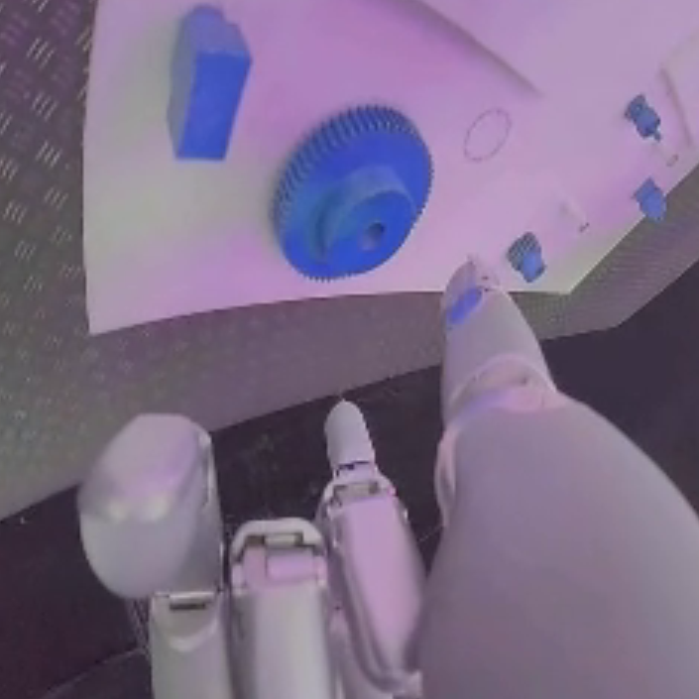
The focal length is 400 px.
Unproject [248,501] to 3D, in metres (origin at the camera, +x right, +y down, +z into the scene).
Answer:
(-0.185, 0.205, 0.692)

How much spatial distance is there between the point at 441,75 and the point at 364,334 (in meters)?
0.140

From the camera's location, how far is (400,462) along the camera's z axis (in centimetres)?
81.0

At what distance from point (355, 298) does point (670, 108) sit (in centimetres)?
21.6

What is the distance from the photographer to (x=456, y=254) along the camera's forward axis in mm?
228

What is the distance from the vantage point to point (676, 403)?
752 mm

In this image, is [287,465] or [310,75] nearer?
[310,75]

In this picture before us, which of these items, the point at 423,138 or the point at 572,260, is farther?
the point at 572,260

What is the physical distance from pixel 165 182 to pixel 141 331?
0.057 m

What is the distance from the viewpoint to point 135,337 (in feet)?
0.520

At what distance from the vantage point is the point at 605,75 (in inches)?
6.07

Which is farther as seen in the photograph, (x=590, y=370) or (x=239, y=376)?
(x=590, y=370)

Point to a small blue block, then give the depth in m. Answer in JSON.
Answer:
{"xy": [209, 78], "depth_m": 0.078}

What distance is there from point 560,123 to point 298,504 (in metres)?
0.642

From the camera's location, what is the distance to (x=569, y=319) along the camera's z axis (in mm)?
458

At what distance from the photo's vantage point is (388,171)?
135mm

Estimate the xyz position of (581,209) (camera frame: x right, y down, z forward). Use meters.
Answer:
(0.151, -0.085, 0.243)

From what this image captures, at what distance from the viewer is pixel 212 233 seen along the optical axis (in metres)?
0.144
